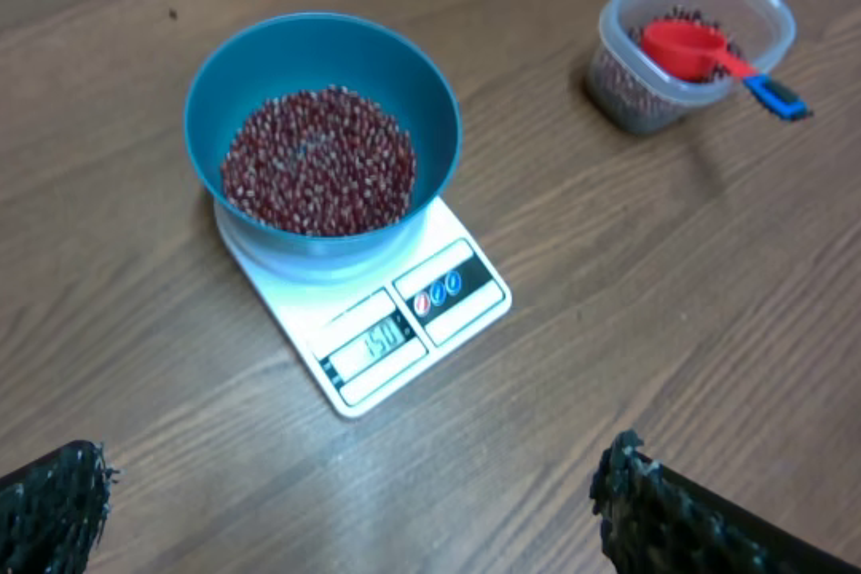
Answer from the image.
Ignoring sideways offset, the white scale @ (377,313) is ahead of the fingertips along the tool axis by 241 mm.
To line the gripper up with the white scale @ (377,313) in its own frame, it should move 13 mm right and 99 mm down.
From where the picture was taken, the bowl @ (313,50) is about 356 mm away.
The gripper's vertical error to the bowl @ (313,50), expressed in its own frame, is 63 mm up.
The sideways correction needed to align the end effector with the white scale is 13 mm right.
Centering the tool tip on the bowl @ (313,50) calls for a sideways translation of 31 mm left.
